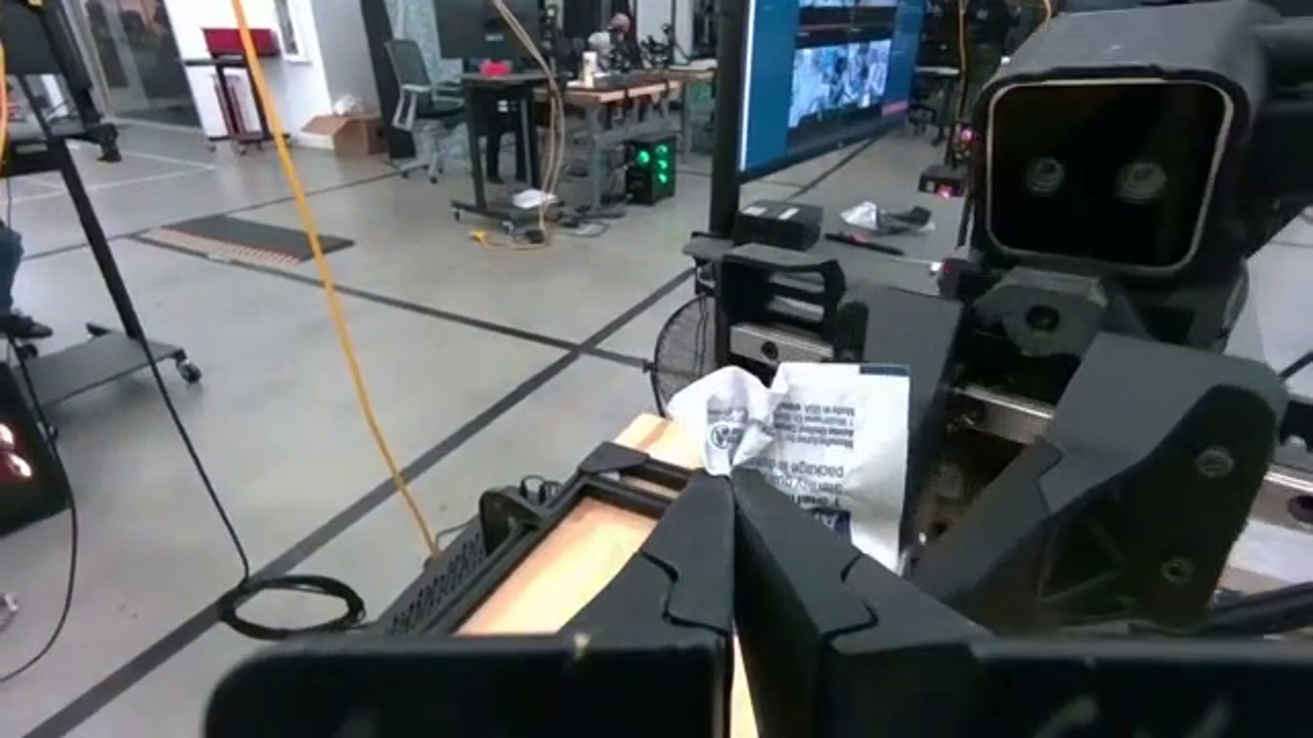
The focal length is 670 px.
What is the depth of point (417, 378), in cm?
270.1
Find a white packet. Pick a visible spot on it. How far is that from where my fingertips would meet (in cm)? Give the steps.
Where the fingertips would meet: at (723, 491), depth ≈ 11.0 cm
White packet: at (813, 431), depth ≈ 12.3 cm
Forward = object depth − fingertip depth = 12.3 − 11.0 = 1.3 cm
Right of the fingertips ≈ 1.8 cm
Down from the fingertips ≈ -0.9 cm
Straight-line distance = √(forward² + right² + down²) = √(1.3² + 1.8² + (-0.9)²) = 2.4 cm
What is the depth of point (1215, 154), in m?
0.135
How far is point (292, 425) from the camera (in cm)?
235.3
